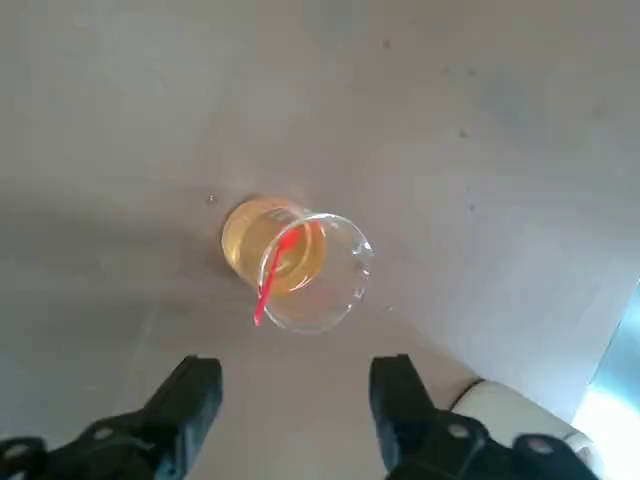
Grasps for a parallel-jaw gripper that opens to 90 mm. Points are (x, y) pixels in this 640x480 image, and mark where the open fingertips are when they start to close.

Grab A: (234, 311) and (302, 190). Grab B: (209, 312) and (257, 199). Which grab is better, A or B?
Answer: A

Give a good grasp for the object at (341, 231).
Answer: [[238, 287], [306, 194]]

